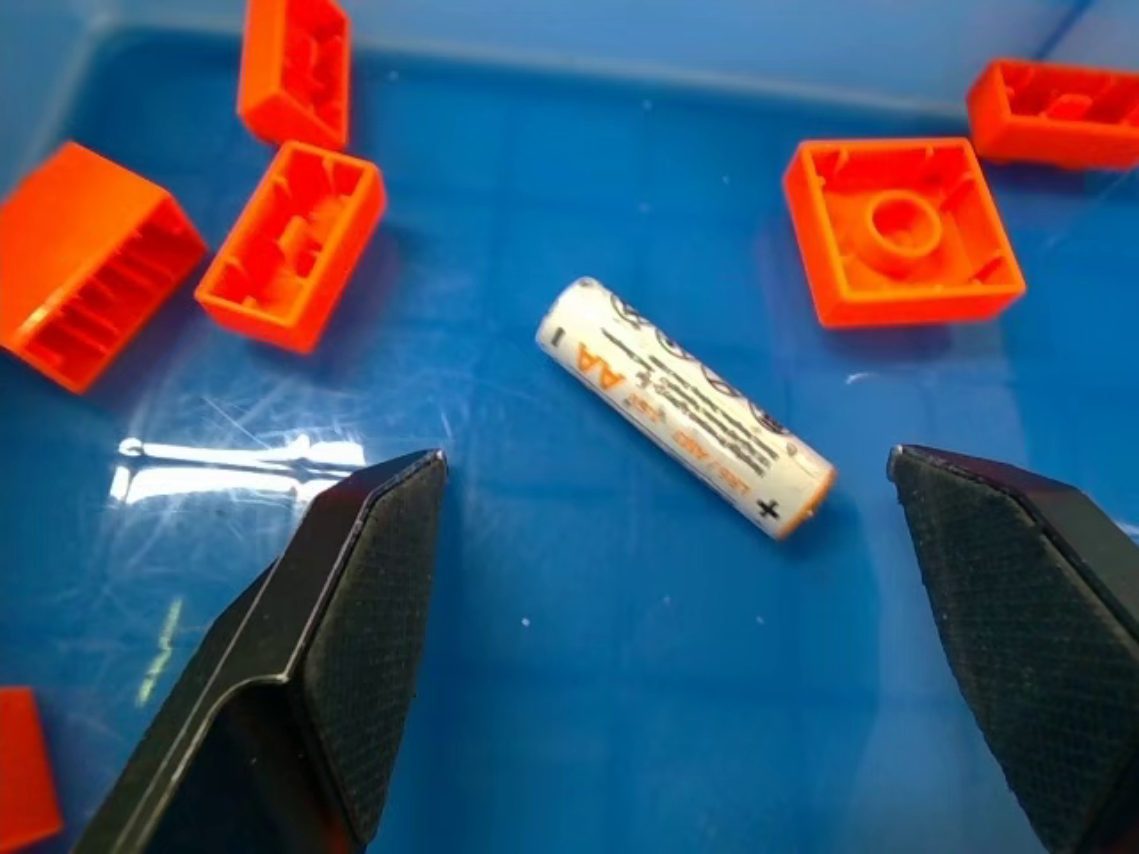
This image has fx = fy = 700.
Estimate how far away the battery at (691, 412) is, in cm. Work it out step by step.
Actual size ~ 5.1 cm
Endpoints: (553, 303), (814, 510)
Apparent size = sqrt((814 - 553)**2 + (510 - 303)**2) = 333 px
Depth = focal length * actual size / apparent size = 700 * 5.1 / 333 = 10.7 cm
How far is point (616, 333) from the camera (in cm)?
11.1
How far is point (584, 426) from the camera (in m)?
0.12
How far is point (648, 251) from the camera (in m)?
0.13
